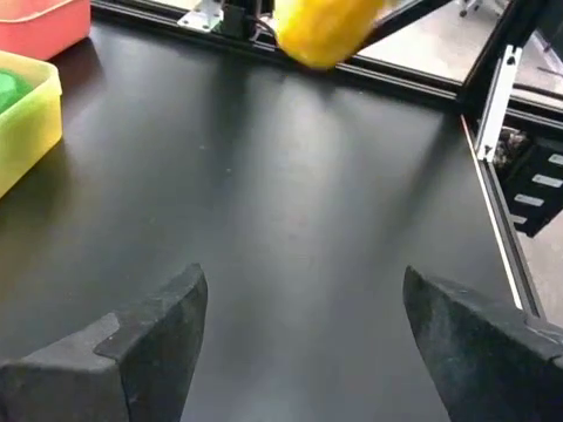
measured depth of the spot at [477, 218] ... 41.1 centimetres.
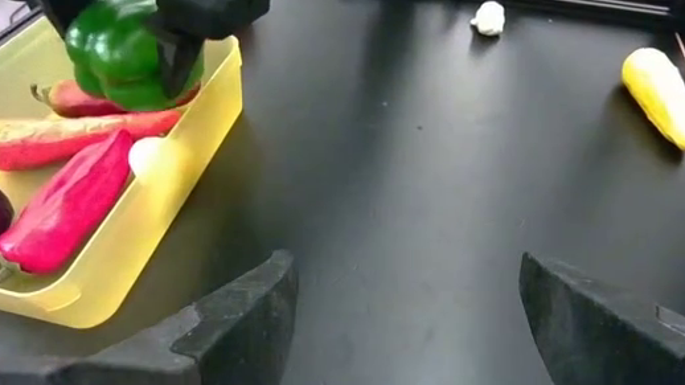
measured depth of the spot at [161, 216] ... 32.0 centimetres.
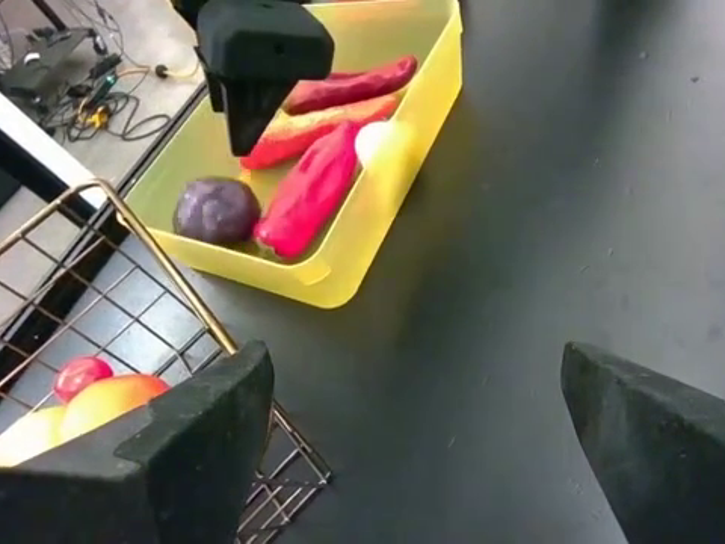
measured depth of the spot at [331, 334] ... 32.7 centimetres.
